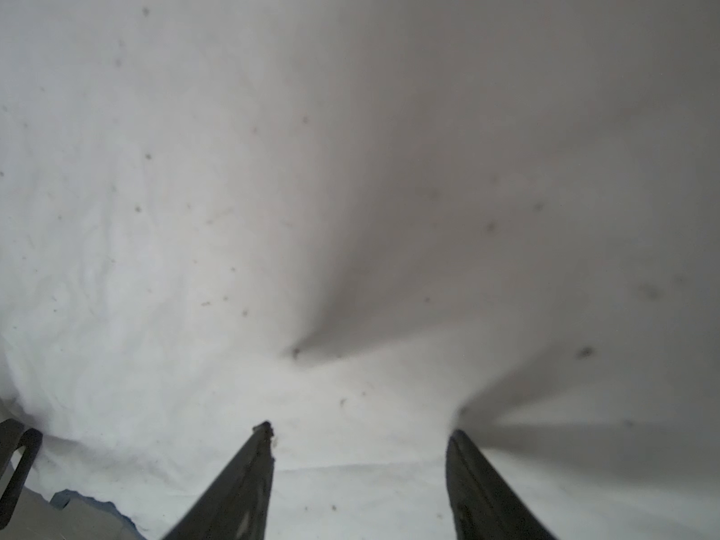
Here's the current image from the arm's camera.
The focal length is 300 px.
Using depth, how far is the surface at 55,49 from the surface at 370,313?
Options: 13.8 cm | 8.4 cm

13.8 cm

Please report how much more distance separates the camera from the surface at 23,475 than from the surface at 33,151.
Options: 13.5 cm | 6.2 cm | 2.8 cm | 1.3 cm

13.5 cm

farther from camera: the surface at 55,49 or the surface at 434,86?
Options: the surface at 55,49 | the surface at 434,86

the surface at 55,49

